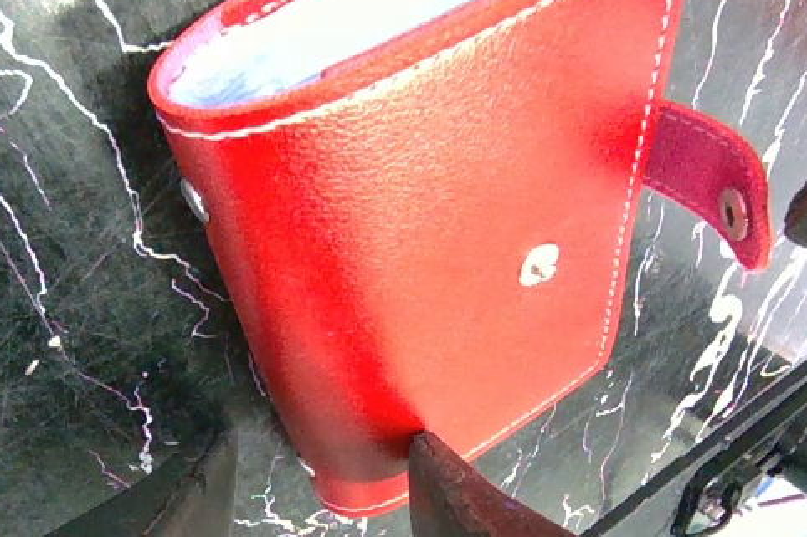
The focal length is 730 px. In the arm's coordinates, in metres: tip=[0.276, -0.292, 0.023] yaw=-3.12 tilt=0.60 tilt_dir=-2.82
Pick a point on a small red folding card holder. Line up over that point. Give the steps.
Small red folding card holder: at (417, 174)
Going straight down, the gripper lands at: (316, 442)
Gap right in the image: about 0.005 m
Gap up in the image: about 0.067 m
Image right, in the arm's axes = (cos(yaw), sin(yaw)) = (cos(-3.12), sin(-3.12)) = (-1.000, -0.022)
Image up, in the arm's axes = (-sin(yaw), cos(yaw)) = (0.022, -1.000)
Move = gap right * image right + gap up * image up = 0.005 * (-1.000, -0.022) + 0.067 * (0.022, -1.000) = (-0.004, -0.067) m
Target = tip + move = (0.276, -0.292) + (-0.004, -0.067) = (0.272, -0.359) m
Length of the move = sqrt((-0.004)^2 + (-0.067)^2) = 0.067 m
Lined up before moving (within 0.02 m)? 0.067 >= 0.02, so no
